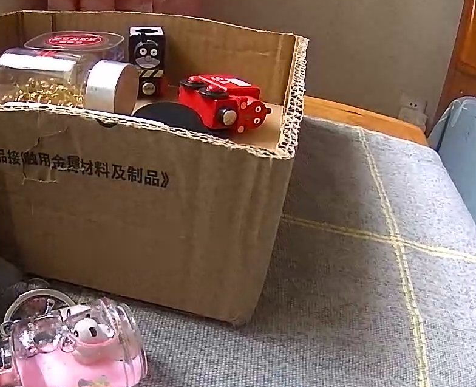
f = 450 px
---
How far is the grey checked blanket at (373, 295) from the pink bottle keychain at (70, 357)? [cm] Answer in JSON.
{"answer_cm": 14.3}
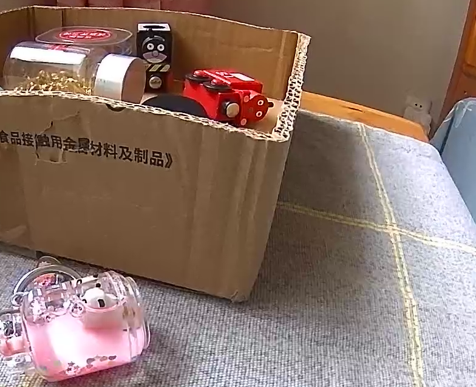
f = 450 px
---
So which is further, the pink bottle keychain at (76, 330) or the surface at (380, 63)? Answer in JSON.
{"answer": "surface at (380, 63)"}
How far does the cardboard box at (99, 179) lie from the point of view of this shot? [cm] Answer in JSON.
{"answer_cm": 16.0}
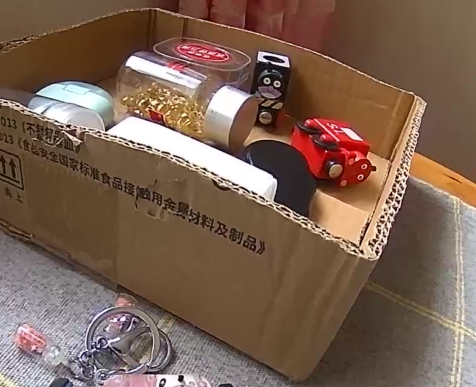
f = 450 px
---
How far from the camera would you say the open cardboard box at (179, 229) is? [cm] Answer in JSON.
{"answer_cm": 16.8}
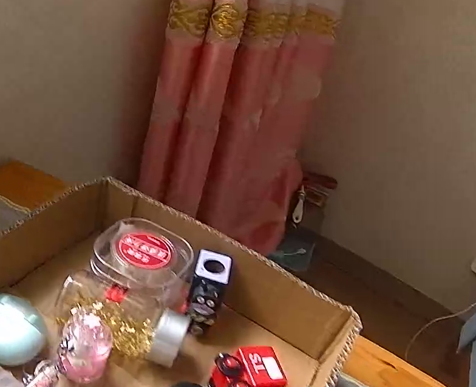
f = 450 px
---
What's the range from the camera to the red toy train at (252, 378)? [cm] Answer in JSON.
{"answer_cm": 29.1}
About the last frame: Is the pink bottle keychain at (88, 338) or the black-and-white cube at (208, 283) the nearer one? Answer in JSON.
{"answer": "pink bottle keychain"}
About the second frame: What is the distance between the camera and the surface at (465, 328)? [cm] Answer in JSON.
{"answer_cm": 19.9}
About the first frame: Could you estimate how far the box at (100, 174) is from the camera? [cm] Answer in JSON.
{"answer_cm": 14.4}
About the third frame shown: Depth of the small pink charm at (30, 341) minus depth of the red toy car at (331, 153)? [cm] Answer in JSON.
{"answer_cm": -11.3}
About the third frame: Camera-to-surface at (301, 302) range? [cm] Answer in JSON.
{"answer_cm": 15.9}
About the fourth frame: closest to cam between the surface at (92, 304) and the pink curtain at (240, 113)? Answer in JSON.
{"answer": "surface at (92, 304)"}
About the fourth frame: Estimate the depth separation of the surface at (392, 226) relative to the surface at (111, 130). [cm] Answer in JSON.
{"answer_cm": 62.8}
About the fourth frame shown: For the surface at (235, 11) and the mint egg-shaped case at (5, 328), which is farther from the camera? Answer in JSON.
{"answer": "surface at (235, 11)"}
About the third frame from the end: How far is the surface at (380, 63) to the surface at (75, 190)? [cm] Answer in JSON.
{"answer_cm": 131.5}
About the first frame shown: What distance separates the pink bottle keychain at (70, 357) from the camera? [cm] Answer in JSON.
{"answer_cm": 12.3}
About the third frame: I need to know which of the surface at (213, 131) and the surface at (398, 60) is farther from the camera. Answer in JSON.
{"answer": "surface at (398, 60)"}
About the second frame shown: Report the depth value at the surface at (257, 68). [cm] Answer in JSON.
{"answer_cm": 37.4}
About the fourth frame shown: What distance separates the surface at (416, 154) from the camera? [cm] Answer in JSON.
{"answer_cm": 123.8}
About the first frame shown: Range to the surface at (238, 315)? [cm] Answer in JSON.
{"answer_cm": 16.7}
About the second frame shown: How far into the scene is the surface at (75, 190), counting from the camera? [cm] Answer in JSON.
{"answer_cm": 16.5}
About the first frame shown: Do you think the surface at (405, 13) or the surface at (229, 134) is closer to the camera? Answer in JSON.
{"answer": "surface at (229, 134)"}
